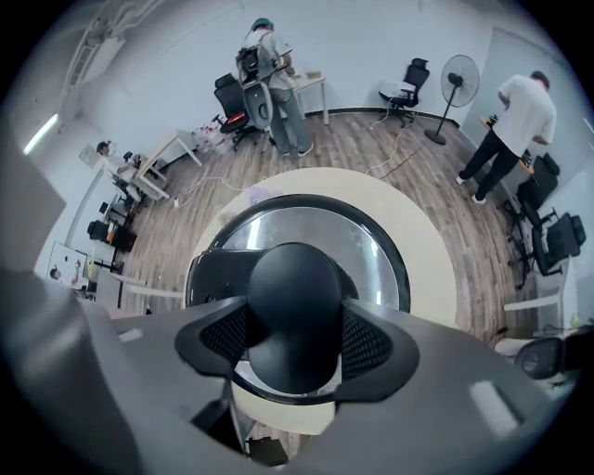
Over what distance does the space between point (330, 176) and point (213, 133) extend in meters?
2.64

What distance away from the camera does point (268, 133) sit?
2302mm

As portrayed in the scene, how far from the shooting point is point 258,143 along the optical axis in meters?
2.22

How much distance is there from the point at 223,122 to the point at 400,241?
10.228 ft

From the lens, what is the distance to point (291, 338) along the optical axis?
0.252 ft

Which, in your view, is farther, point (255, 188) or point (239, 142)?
point (239, 142)

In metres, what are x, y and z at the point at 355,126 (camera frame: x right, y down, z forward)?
(0.990, -1.765, 1.900)

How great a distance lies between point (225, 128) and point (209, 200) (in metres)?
1.25

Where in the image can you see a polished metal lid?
(371,246)

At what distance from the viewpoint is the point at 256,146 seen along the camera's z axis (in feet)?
7.18

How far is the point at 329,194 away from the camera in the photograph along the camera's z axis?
53.1 cm

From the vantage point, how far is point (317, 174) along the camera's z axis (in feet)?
1.92

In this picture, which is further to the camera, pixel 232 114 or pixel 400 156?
pixel 232 114

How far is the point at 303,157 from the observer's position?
1.81 m

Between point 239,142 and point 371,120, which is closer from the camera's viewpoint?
point 371,120

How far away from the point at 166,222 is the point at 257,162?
193.9 cm

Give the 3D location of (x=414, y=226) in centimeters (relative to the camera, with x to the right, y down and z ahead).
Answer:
(41.8, -2.0, 40.6)

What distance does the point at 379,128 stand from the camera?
1.79 m
